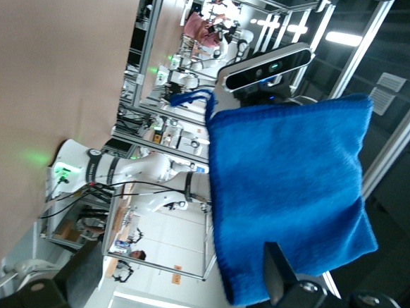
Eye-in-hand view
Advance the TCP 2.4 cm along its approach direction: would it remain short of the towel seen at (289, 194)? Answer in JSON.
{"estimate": true}
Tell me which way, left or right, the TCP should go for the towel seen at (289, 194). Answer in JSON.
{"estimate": "right"}
